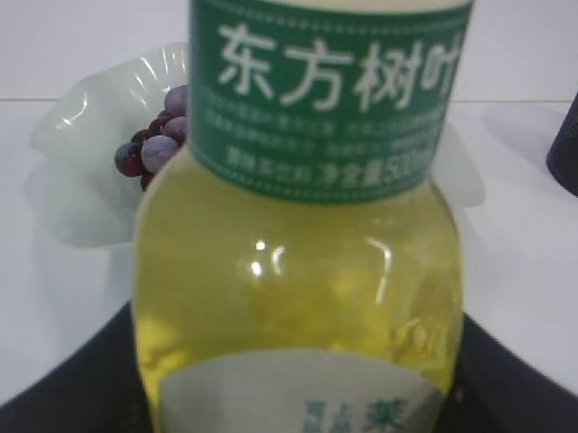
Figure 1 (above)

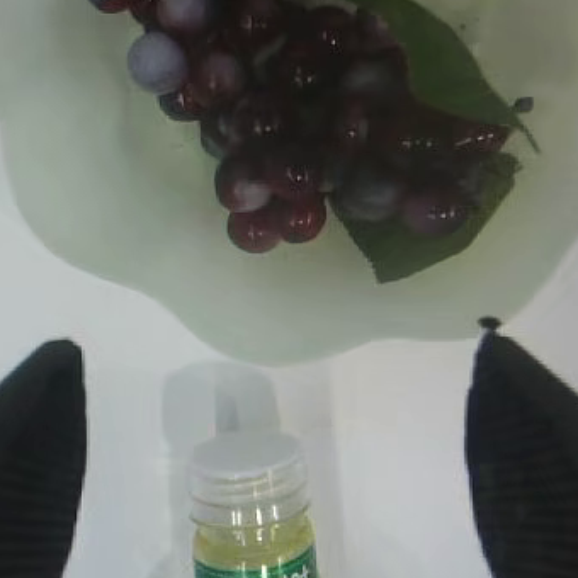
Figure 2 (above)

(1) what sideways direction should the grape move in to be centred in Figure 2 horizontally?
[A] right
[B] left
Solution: A
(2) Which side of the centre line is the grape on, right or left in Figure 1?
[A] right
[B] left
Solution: B
